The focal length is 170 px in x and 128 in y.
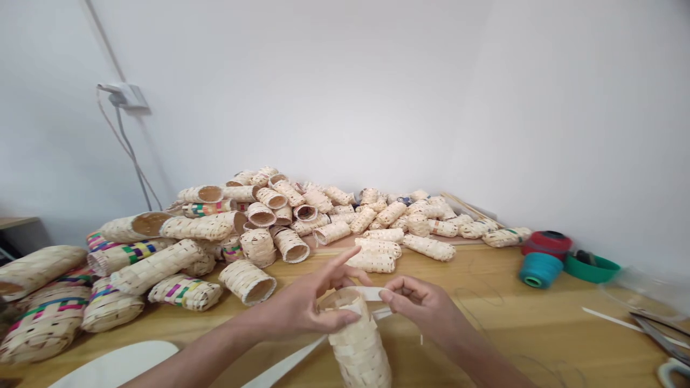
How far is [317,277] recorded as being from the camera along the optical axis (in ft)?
0.635

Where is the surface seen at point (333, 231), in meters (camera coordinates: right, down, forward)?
(-0.027, 0.140, 0.498)

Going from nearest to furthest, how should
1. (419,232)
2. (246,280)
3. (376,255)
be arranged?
(246,280) → (376,255) → (419,232)

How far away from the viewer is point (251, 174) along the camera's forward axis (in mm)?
594

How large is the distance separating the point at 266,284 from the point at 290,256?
0.100 m

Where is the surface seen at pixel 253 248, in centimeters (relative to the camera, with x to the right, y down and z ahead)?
(-19.9, 15.7, 37.8)

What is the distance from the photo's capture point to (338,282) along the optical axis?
229 mm

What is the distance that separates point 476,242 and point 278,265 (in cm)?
56.1

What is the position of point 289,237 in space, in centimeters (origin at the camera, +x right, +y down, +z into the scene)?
(-14.1, 14.8, 44.5)

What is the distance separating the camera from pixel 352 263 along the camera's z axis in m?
0.378

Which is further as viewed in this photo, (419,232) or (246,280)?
(419,232)

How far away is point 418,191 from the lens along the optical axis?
0.672 metres

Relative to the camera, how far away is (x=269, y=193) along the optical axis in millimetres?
493

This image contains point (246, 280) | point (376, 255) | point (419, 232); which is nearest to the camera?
point (246, 280)

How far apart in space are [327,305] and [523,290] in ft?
1.309

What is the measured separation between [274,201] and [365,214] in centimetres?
29.6

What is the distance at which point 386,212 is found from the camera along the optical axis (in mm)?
526

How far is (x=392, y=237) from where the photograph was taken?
1.562 feet

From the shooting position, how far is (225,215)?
17.16 inches

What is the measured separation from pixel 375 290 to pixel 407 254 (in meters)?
0.269

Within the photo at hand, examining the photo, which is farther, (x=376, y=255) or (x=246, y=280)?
(x=376, y=255)

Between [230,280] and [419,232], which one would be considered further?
[419,232]

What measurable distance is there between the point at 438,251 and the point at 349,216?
0.285m
